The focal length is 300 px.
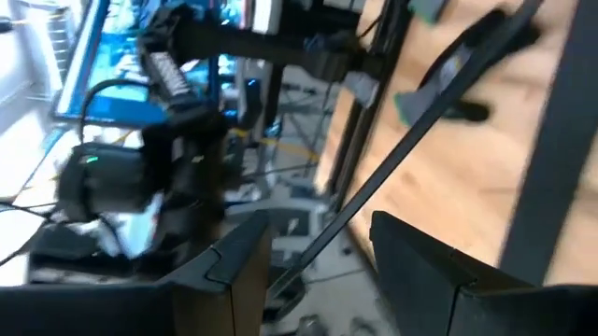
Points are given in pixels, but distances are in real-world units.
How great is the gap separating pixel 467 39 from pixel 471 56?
40 millimetres

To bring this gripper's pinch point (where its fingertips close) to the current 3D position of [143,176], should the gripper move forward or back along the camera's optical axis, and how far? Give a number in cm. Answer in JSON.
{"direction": "forward", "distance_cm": 15.1}

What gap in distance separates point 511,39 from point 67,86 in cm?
100.9

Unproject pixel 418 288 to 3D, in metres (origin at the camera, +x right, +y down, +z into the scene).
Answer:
(0.029, 0.030, 0.075)

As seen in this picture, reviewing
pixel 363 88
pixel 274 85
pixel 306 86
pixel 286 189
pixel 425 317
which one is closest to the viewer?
pixel 425 317

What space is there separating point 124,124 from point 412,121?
2.480ft

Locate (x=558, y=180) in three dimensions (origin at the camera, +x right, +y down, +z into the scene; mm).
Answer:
(279, 11, 324)

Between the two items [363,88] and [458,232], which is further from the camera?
[363,88]

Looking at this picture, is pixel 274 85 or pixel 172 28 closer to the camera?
pixel 172 28

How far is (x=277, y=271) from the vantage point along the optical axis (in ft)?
0.792

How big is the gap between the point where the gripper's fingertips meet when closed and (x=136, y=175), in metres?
0.213

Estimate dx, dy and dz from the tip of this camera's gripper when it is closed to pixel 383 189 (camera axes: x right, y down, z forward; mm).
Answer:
(160, 19, 518)

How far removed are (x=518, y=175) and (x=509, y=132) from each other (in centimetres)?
5.5

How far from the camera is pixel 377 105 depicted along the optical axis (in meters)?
0.640

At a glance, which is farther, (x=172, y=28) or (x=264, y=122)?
(x=264, y=122)

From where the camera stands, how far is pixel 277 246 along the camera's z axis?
191.2cm

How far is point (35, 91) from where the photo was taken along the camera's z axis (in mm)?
3998

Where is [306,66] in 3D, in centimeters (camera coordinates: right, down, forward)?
(0.8, -19.0, 55.1)

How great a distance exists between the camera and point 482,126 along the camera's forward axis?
1.358 feet

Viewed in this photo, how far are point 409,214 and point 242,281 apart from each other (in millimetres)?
538

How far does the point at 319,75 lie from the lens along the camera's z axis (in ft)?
1.852

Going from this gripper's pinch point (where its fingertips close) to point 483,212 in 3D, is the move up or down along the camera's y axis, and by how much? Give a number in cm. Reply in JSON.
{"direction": "down", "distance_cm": 3.8}

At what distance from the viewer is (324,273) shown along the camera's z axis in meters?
2.988

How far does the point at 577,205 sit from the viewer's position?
12.25 inches

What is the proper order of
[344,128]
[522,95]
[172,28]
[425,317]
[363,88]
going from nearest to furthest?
[425,317] → [522,95] → [172,28] → [363,88] → [344,128]

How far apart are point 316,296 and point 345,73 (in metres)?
3.033

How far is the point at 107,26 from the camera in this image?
3.212 feet
